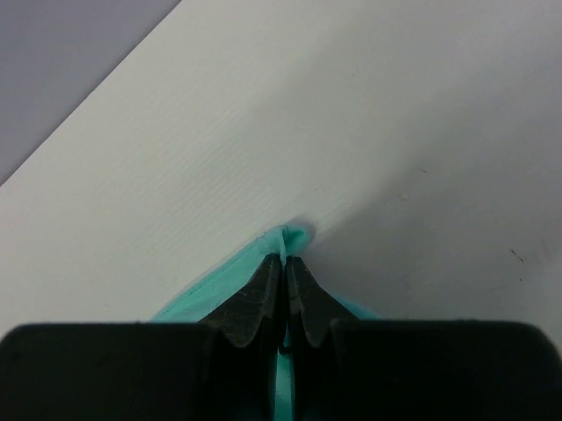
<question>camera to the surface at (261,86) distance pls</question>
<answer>Approx. 16 cm.</answer>
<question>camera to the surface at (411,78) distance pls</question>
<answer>Approx. 14 cm.</answer>
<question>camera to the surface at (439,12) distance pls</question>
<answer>Approx. 14 cm.</answer>
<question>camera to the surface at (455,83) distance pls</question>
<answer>Approx. 14 cm.</answer>
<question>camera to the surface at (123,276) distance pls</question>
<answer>Approx. 18 cm.</answer>
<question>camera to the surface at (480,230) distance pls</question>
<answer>Approx. 13 cm.</answer>
